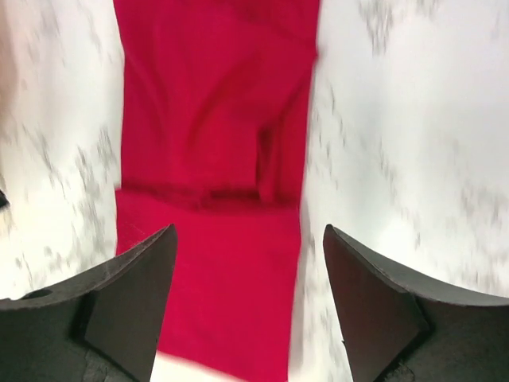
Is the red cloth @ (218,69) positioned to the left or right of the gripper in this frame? left
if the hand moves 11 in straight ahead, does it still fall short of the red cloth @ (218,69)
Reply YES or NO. NO
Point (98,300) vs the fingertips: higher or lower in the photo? lower
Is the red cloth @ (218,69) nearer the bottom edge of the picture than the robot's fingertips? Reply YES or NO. NO
